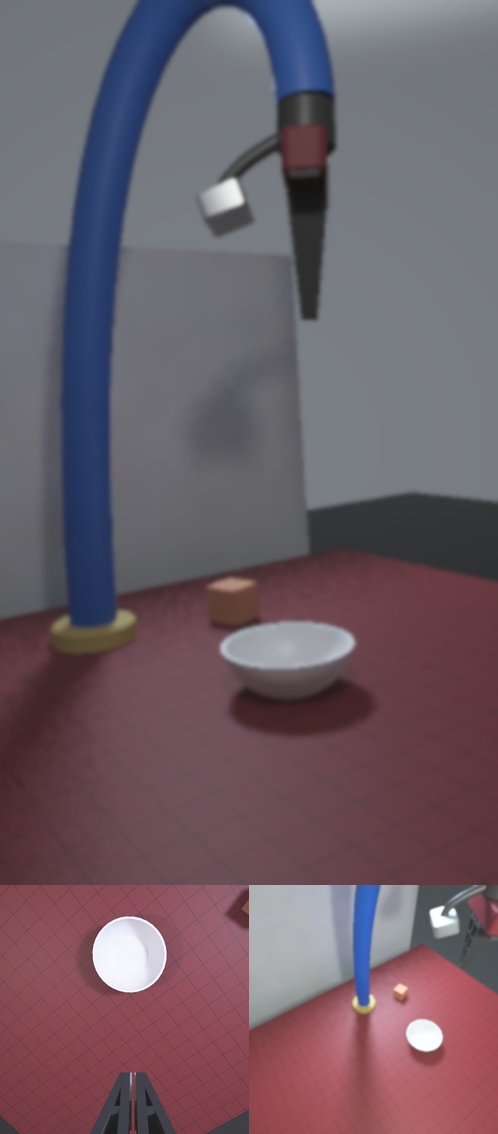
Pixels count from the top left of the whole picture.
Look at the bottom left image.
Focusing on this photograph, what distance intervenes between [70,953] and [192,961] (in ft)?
0.69

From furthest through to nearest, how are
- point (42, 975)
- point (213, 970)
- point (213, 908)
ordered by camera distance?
point (42, 975) → point (213, 970) → point (213, 908)

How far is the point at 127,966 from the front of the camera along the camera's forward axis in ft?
1.30

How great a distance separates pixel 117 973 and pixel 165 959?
0.282 ft

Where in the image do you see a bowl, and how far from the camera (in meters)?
(129,954), 0.389 meters

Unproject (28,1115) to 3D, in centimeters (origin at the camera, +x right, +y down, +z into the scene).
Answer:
(-21.2, 23.3, 51.7)

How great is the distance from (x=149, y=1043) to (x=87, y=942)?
21.6 centimetres

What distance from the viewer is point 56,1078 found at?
1.579 feet

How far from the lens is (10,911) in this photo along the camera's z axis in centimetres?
39.1

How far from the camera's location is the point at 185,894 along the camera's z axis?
1.176 feet

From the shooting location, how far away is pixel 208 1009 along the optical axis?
409 mm

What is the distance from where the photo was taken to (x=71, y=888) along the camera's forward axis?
1.218ft

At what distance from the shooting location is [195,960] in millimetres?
386

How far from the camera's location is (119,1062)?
18.03 inches

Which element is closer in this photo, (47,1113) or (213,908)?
(213,908)

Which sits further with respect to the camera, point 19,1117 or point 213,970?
point 19,1117

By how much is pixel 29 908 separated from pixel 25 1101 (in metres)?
0.39

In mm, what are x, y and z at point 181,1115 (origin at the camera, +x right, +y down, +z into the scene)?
(120, 223, 482)
